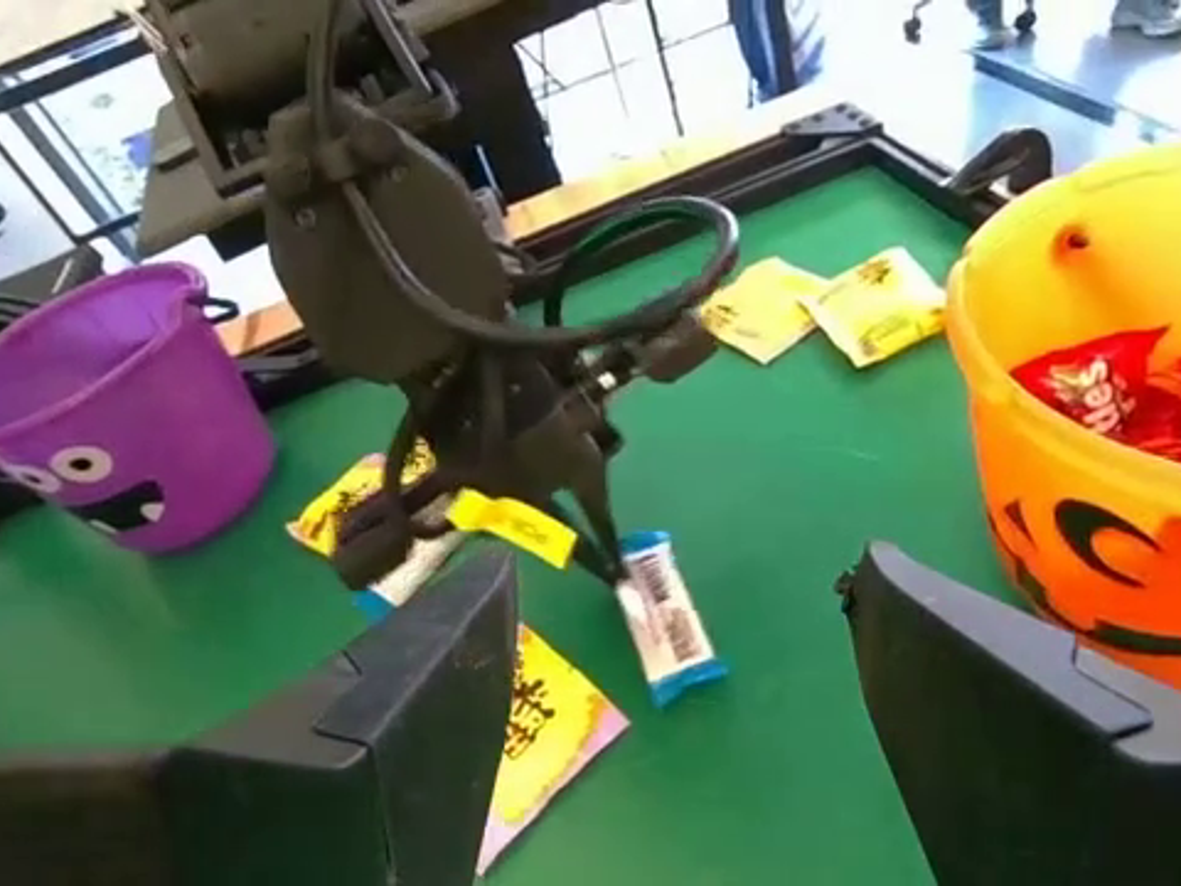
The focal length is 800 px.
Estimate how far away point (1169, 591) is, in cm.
22.3
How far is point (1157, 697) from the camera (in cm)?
6.4
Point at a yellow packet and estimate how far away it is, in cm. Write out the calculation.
Pixel: (879, 308)
Edges: (830, 337), (931, 280)
Size in pixels = sqrt((931 - 830)^2 + (337 - 280)^2) = 116 px
Real size ≈ 6.9 cm
Distance = focal length * real size / size in pixels = 800 * 6.9 / 116 = 47.6 cm
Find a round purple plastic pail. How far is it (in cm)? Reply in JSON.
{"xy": [97, 402], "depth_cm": 40.2}
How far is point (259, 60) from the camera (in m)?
0.256
